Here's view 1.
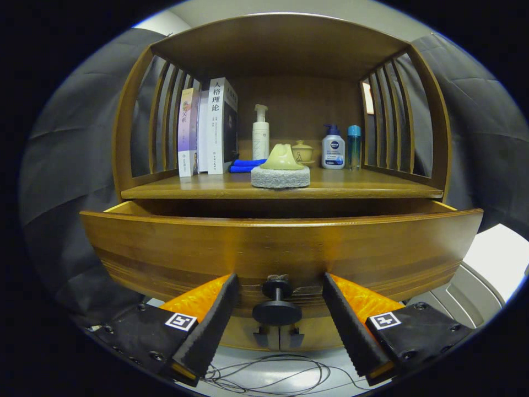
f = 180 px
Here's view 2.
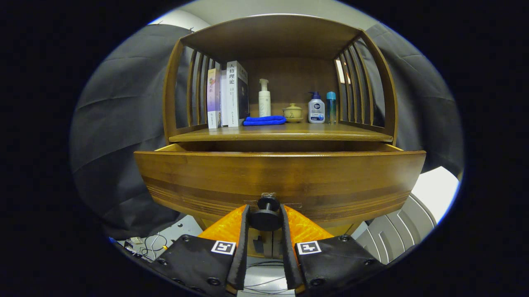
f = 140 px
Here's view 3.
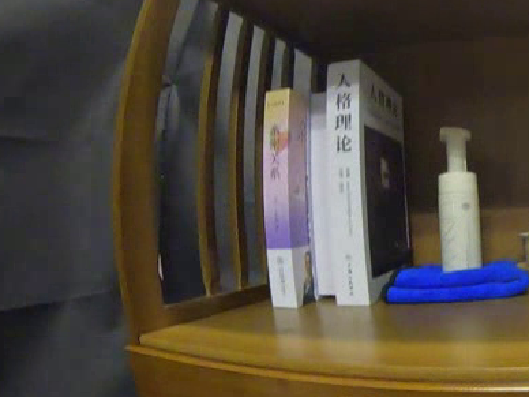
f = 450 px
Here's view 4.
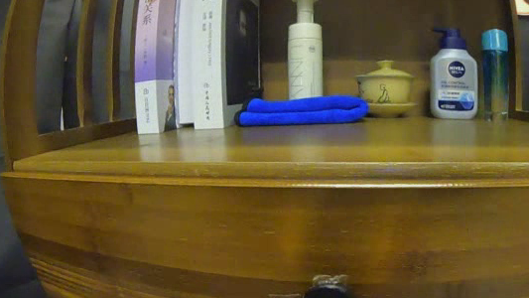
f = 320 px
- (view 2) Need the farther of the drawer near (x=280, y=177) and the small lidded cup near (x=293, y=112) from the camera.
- The small lidded cup.
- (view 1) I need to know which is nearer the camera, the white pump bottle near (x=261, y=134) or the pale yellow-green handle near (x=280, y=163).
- The pale yellow-green handle.
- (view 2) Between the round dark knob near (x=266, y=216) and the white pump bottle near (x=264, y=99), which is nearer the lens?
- The round dark knob.
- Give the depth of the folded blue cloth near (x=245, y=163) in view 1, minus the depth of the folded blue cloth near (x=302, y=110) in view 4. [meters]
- 0.052m.
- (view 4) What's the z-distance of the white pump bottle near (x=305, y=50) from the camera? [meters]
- Around 0.385m.
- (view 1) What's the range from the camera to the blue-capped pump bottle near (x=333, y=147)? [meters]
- Around 0.436m.
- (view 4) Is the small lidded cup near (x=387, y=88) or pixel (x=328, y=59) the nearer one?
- The small lidded cup near (x=387, y=88).
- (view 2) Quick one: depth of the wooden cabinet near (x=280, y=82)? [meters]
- Around 0.516m.
